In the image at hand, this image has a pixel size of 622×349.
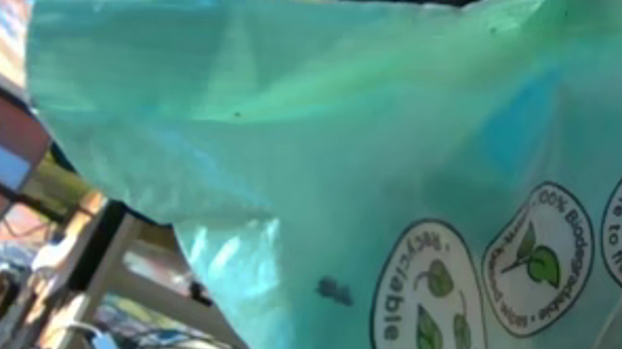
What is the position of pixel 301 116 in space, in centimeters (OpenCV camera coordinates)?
(-0.1, -0.6, 7.5)

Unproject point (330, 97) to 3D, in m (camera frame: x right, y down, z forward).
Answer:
(0.003, -0.008, 0.075)

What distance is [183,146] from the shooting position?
7.4 centimetres

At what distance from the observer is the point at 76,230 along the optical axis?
6.099 ft

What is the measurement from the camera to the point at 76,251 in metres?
1.688

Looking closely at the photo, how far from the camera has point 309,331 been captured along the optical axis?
68mm

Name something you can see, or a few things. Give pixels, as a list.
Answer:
- green packet (465, 257)

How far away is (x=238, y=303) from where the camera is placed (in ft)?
0.230

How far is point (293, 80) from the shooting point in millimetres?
75

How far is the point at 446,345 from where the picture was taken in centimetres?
7.3

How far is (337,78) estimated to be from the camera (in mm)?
76
